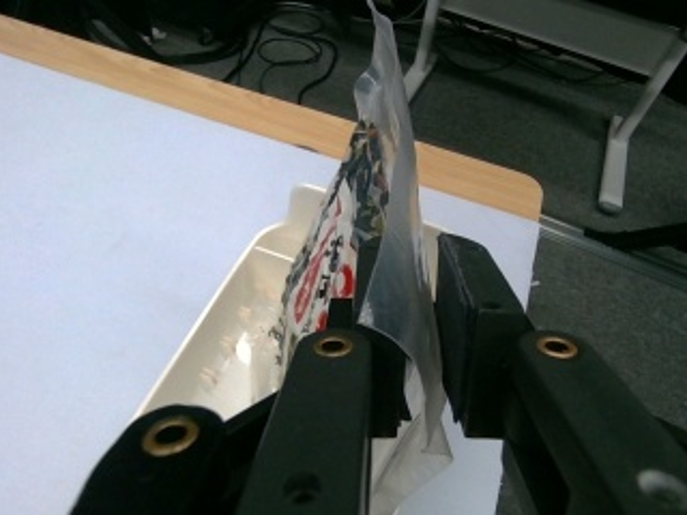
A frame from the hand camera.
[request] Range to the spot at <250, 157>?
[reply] ~45.5 centimeters
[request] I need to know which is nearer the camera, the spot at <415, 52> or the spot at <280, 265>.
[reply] The spot at <280, 265>
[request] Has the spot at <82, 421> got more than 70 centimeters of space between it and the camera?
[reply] No
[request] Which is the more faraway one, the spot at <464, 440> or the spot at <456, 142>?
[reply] The spot at <456, 142>
